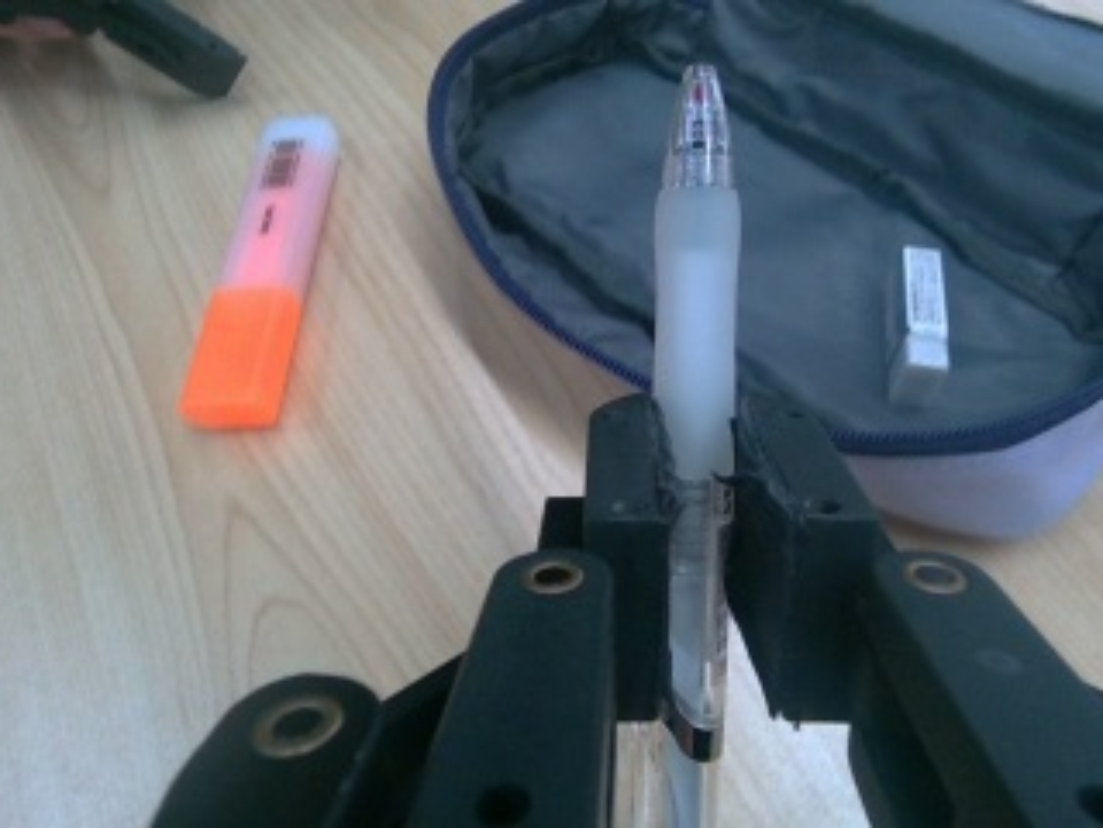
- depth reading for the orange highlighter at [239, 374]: 199 mm
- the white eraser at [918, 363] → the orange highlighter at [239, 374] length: 176 mm
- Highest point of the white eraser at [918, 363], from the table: 27 mm
